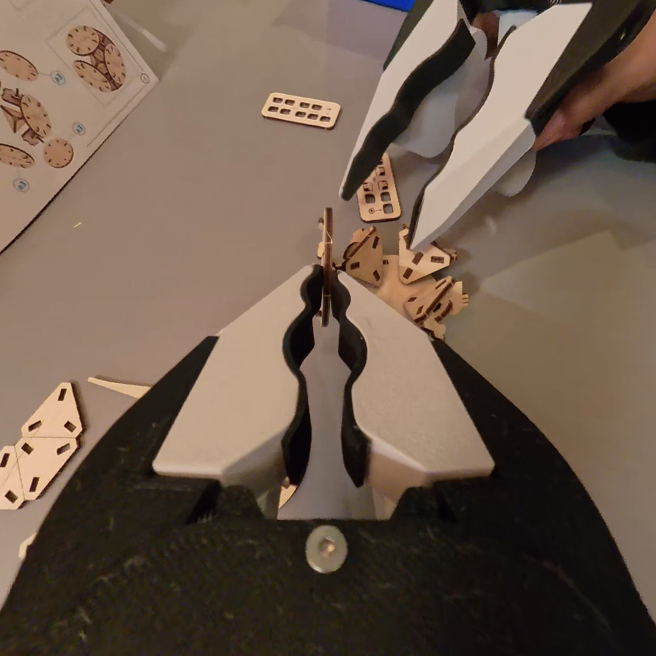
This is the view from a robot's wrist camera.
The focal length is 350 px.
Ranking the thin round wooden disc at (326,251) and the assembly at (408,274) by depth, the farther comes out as the assembly.
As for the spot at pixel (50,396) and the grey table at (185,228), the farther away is the grey table at (185,228).
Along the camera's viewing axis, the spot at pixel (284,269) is 21 cm out.
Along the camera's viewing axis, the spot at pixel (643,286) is 19 cm out.
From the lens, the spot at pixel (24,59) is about 20 cm away.
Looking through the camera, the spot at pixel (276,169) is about 23 cm away.
